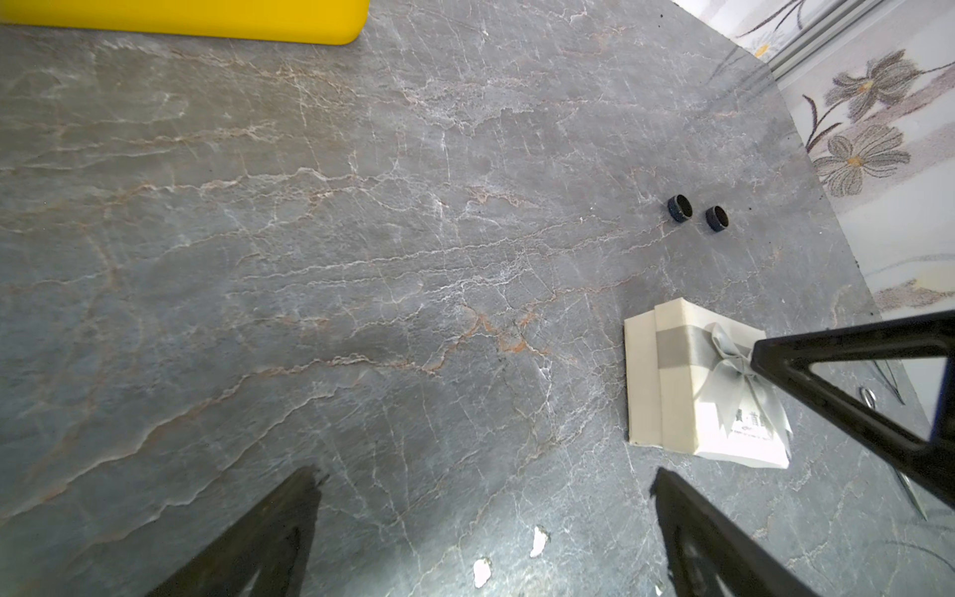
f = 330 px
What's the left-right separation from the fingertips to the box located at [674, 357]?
Right 10.0 cm

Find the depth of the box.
Roughly 17.7 cm

